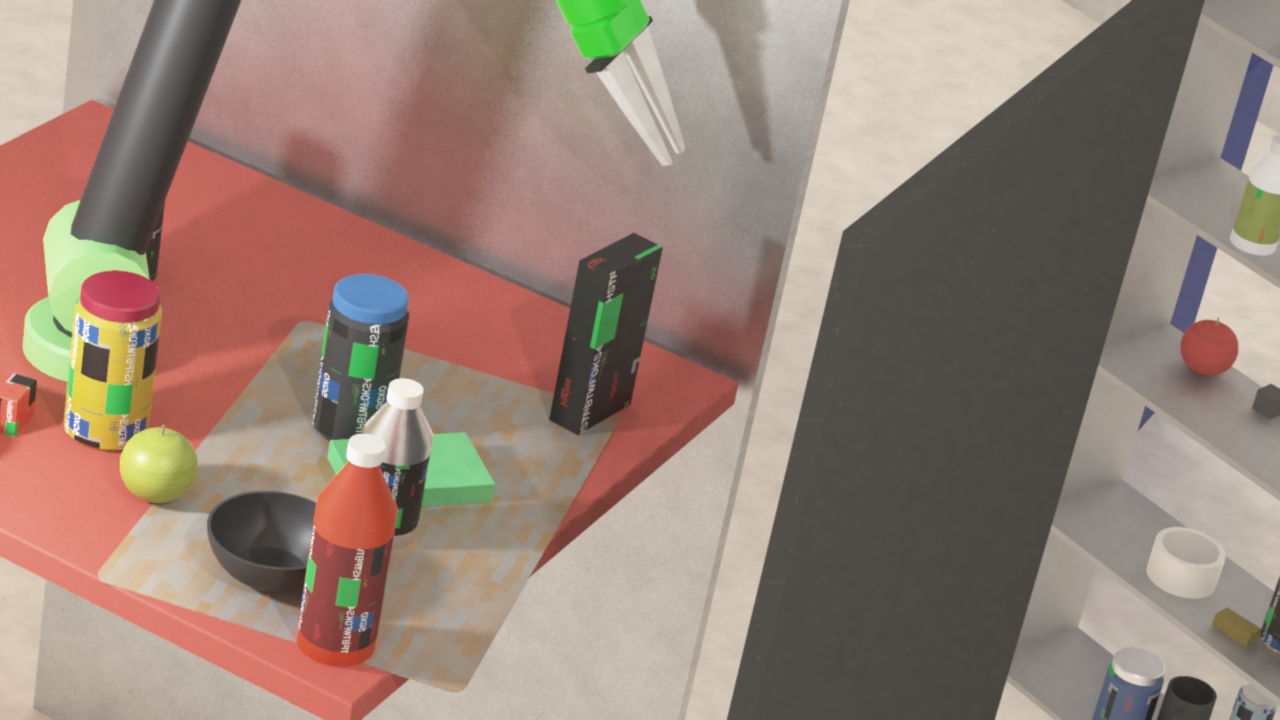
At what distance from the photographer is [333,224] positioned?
10.838 ft

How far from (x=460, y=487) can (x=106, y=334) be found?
34.8 centimetres

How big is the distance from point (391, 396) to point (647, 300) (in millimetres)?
363

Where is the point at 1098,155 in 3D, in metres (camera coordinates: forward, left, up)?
(2.669, -0.386, 0.172)

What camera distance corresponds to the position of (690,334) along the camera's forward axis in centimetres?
320.4

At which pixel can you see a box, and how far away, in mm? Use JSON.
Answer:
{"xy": [605, 332], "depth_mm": 2986}

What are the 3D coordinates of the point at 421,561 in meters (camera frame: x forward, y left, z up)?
(2.808, 0.193, -0.178)

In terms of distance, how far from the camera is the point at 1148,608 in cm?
452.9

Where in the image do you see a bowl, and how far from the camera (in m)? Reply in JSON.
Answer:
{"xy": [263, 538], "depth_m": 2.778}

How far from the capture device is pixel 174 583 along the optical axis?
2715 mm

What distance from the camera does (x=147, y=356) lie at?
283.1cm

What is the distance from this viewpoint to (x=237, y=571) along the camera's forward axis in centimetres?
269.3

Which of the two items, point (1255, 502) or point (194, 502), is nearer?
point (194, 502)

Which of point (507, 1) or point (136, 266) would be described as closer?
point (136, 266)

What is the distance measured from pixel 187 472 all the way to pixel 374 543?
0.268m

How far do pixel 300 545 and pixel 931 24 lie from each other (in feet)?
11.789

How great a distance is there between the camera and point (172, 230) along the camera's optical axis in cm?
323.4

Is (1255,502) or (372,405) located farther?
(1255,502)

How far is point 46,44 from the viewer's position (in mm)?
5432
